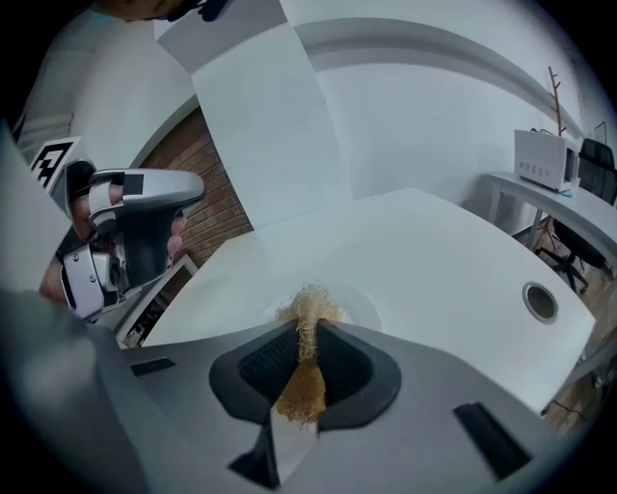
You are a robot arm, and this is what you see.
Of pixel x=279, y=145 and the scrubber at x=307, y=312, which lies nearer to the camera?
scrubber at x=307, y=312
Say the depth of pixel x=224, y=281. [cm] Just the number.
32.5
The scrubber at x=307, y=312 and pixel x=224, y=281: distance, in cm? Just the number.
30.1
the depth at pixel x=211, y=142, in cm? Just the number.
53.4
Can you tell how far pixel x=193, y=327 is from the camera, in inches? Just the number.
8.7
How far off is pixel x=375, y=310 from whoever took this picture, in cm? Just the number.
15.5
